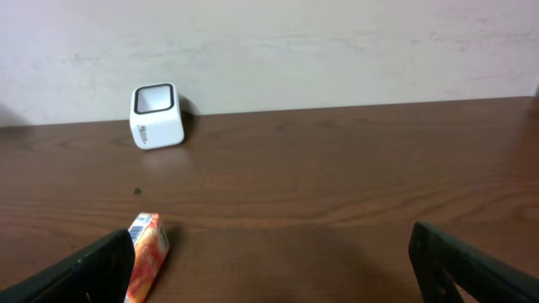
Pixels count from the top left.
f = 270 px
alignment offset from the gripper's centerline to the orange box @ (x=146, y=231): left by 11.4 cm / down by 10.4 cm
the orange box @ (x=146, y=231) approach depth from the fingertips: 12.9 cm
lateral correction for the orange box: left
